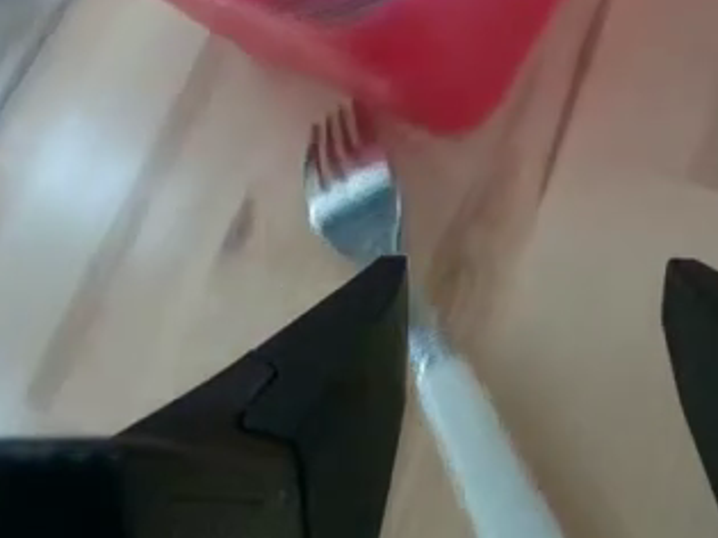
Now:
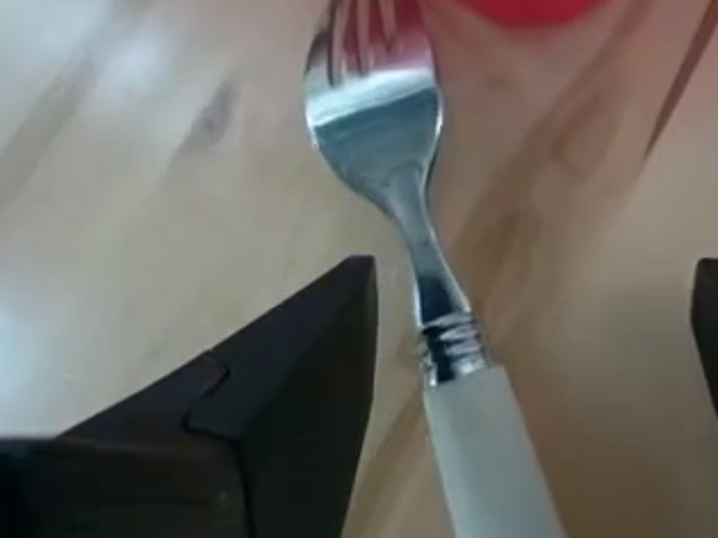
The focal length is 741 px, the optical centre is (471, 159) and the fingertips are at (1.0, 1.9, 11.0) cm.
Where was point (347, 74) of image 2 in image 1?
[333, 180]
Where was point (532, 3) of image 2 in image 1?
[447, 115]
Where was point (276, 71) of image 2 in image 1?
[280, 187]
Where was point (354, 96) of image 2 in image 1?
[340, 195]
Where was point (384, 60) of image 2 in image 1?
[355, 166]
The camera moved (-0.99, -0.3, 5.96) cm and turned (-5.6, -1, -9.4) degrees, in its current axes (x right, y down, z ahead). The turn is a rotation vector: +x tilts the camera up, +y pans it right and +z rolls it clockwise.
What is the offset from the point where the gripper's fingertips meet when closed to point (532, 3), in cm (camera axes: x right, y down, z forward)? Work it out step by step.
Match in image 1: (447, 115)
Lens distortion: small
Corrected for the turn = (447, 115) rotated by (5.6, 1, 9.4) degrees = (473, 40)
Shift in x = 473 - 532 = -59 px
Pixels from centre = 473 - 471 = 2 px
Depth = (focal length × move right - pixels from centre × move ahead) / shift = (741 × (-0.99) - 2 × 5.96) / (-59) = (-733.59 - 11.92) / (-59) = -745.51 / (-59) = 12.6 cm
Right of the camera = (x - centre x) × depth / focal length = (532 - 471) × 12.6 / 741 = 1.0 cm
Down from the camera = (y - centre y) × depth / focal length = (3 - 159) × 12.6 / 741 = -2.7 cm
From the fingertips = (right, down, depth) - fingertips = (1.0, -2.7, 12.6) - (1.0, 1.9, 11.0) = (0.0, -4.6, 1.6) cm
Between the fingers? no
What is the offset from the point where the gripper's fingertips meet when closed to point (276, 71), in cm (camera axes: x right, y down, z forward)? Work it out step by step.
Match in image 1: (280, 187)
Lens distortion: small
Corrected for the turn = (280, 187) rotated by (5.6, 1, 9.4) degrees = (297, 84)
Shift in x = 297 - 276 = 21 px
Pixels from centre = 297 - 471 = -174 px
Depth = (focal length × move right - pixels from centre × move ahead) / shift = (741 × (-0.99) - (-174) × 5.96) / 21 = (-733.59 - (-1037.04)) / 21 = 303.45 / 21 = 14.4 cm
Right of the camera = (x - centre x) × depth / focal length = (276 - 471) × 14.4 / 741 = -3.8 cm
Down from the camera = (y - centre y) × depth / focal length = (71 - 159) × 14.4 / 741 = -1.7 cm
From the fingertips = (right, down, depth) - fingertips = (-3.8, -1.7, 14.4) - (1.0, 1.9, 11.0) = (-4.8, -3.6, 3.4) cm
Between the fingers? no
